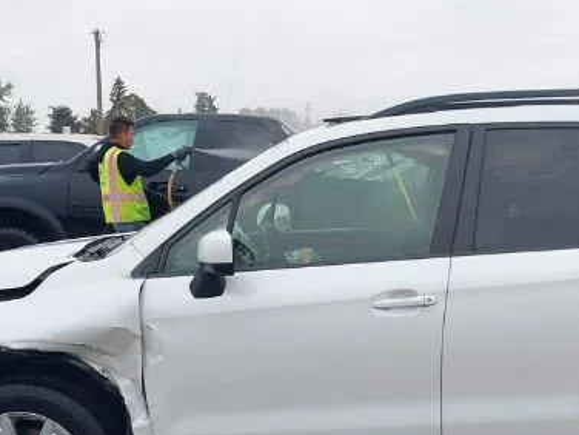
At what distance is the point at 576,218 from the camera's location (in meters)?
3.76

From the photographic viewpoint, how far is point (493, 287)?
3.64 m

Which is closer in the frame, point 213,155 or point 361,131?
point 361,131

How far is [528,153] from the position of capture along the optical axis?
3.87m

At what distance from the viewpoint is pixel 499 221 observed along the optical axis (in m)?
3.78

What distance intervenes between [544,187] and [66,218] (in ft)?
21.8

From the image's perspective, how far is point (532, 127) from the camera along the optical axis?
3.91m

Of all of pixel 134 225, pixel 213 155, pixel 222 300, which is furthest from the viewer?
pixel 213 155

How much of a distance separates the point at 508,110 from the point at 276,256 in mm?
1143

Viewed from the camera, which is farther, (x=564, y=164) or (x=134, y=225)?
(x=134, y=225)

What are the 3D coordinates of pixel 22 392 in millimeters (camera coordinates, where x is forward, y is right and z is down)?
(3811, -1041, 687)

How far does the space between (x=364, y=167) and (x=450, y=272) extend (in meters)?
0.58

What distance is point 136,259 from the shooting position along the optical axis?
393cm

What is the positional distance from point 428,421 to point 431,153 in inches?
42.8

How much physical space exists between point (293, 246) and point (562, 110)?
4.12 feet

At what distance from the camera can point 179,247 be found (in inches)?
153

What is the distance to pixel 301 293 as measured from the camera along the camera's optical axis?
3.71 m

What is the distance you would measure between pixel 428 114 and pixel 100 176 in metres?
4.32

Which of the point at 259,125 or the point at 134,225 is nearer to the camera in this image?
the point at 134,225

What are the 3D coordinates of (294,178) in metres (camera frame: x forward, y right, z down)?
(3.95, 0.03, -0.16)

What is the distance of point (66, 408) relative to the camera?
378 cm

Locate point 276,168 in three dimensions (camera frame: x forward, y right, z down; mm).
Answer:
(3942, -49, -192)

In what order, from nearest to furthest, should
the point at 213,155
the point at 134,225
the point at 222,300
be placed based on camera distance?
the point at 222,300, the point at 134,225, the point at 213,155
